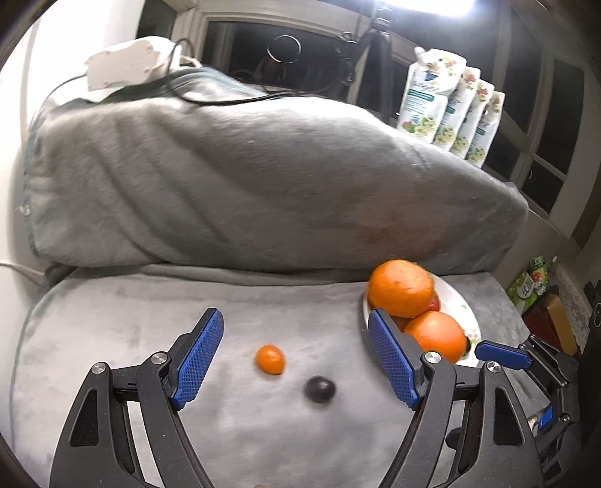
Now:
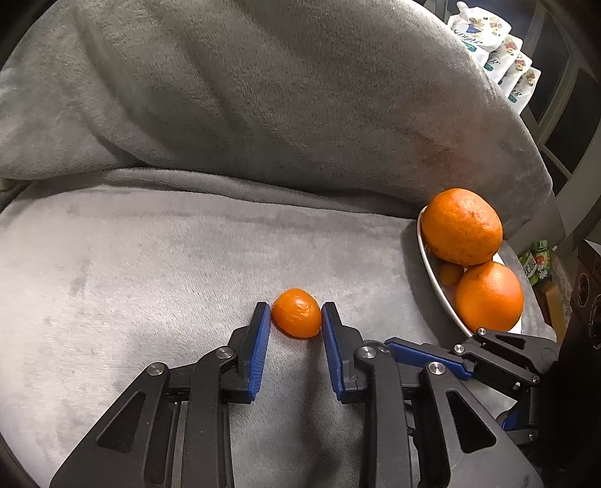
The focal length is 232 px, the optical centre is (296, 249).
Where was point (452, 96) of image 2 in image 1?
[379, 189]
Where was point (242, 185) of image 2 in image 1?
[236, 275]
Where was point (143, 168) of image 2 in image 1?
[168, 264]
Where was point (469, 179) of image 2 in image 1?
[420, 240]
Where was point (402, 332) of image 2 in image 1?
[349, 372]
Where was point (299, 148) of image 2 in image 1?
[269, 251]
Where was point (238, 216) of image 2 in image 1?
[234, 298]
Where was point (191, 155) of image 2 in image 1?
[199, 257]
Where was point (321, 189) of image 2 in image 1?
[293, 271]
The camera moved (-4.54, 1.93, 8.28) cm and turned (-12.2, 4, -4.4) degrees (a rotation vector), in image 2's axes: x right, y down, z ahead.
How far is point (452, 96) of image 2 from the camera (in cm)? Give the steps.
In image 1: (379, 189)
Lens distortion: too large to triangulate
Estimated depth ≈ 11.5 cm
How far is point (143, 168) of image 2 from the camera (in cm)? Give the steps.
In image 1: (168, 264)
Lens distortion: too large to triangulate
Estimated depth ≈ 14.6 cm
